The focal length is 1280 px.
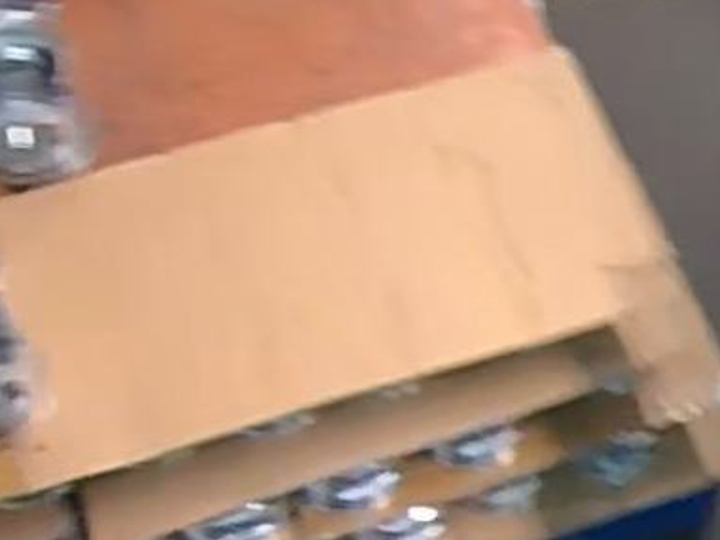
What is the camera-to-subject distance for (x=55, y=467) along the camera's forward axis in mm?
1098

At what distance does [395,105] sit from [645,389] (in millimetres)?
367

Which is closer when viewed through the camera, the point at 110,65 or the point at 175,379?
the point at 175,379

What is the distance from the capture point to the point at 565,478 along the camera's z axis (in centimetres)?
132.1

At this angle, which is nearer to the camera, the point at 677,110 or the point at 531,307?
the point at 531,307

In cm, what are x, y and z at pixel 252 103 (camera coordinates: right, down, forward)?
(-9.9, -15.7, 125.6)

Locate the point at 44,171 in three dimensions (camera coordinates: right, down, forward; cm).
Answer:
(-28.6, -8.8, 122.9)

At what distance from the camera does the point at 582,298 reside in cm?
112.6

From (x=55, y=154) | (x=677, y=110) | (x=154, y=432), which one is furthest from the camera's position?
(x=677, y=110)

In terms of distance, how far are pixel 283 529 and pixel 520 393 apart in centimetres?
26.7

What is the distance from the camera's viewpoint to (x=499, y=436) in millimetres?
1247

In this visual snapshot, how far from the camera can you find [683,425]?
132.3cm

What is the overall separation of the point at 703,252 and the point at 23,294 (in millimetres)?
930

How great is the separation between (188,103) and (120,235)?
149 mm

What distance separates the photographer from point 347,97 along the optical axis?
126.5cm

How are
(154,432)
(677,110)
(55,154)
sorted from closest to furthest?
(154,432), (55,154), (677,110)

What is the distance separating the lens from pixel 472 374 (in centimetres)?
117.2

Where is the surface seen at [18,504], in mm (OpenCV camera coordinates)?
(-303, 211, 1172)

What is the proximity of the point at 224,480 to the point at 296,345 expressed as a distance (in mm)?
146

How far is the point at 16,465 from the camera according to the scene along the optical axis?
3.600 feet

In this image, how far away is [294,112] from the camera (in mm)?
1251

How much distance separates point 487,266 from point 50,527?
457 millimetres
